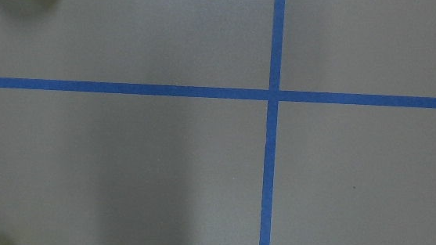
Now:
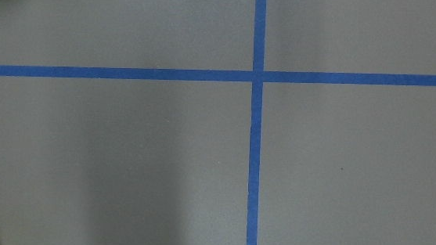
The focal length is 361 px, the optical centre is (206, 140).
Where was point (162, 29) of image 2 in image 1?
[181, 47]
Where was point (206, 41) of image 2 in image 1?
[224, 60]
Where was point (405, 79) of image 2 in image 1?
[418, 101]
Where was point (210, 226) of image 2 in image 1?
[223, 240]
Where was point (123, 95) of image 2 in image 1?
[142, 111]
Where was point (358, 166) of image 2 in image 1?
[369, 185]
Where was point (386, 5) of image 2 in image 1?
[400, 29]
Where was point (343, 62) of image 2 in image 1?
[357, 83]
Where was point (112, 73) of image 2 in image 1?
[132, 88]
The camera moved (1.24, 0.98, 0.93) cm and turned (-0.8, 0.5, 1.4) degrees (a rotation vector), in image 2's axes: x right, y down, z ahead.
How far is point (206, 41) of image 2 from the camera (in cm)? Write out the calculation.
Match in image 1: (224, 60)
Lens distortion: small
Corrected for the turn = (224, 60) rotated by (0.8, -0.5, -1.4) degrees = (219, 54)
Parallax in x = 219 - 206 = 13 px
Pixels from centre = 219 - 206 = 13 px
Depth = (focal length · move right - pixels from centre · move ahead) / parallax = (361 · 1.24 - 13 · 0.93) / 13 = (447.64 - 12.09) / 13 = 435.55 / 13 = 33.5 cm
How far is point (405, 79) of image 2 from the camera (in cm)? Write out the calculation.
Match in image 1: (418, 101)
Lens distortion: small
Corrected for the turn = (418, 101) rotated by (0.8, -0.5, -1.4) degrees = (413, 91)
Parallax in y = 91 - 79 = 12 px
Pixels from centre = 91 - 140 = -49 px
Depth = (focal length · move down - pixels from centre · move ahead) / parallax = (361 · 0.98 - (-49) · 0.93) / 12 = (353.78 - (-45.57)) / 12 = 399.35 / 12 = 33.3 cm
